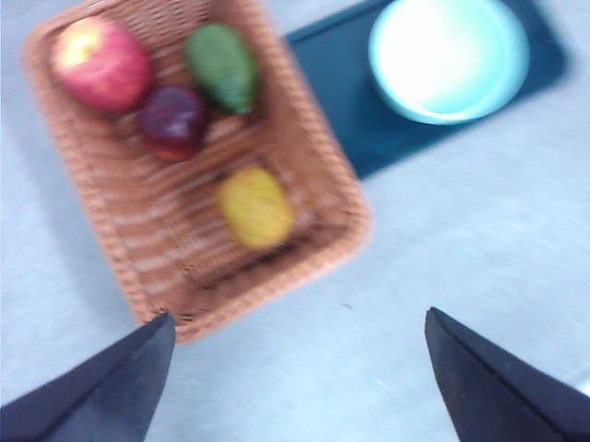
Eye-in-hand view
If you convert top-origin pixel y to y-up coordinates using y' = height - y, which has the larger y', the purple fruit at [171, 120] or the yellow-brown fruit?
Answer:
the purple fruit
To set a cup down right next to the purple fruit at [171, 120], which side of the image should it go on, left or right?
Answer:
left
